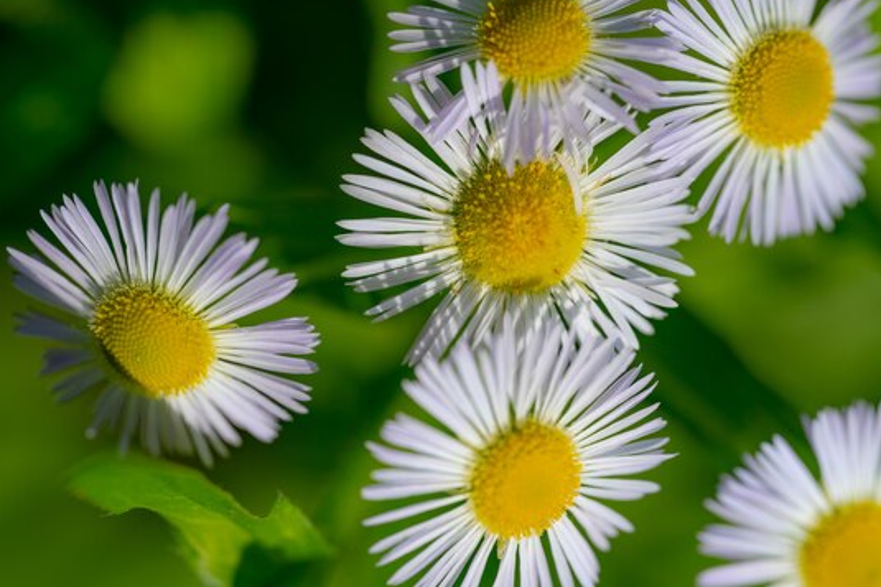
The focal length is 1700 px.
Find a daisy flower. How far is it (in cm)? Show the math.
Pixel: (514, 230)
Opposite edges: (343, 187), (689, 269)
Size in pixels = √((689 − 343)² + (269 − 187)²) = 356 px
Actual size ≈ 1.9 cm
Distance = focal length × actual size / size in pixels = 1700 × 1.9 / 356 = 9.1 cm
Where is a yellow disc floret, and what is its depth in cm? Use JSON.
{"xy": [517, 226], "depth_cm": 8.8}
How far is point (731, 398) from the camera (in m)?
0.10
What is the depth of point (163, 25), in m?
0.11
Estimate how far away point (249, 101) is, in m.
0.11
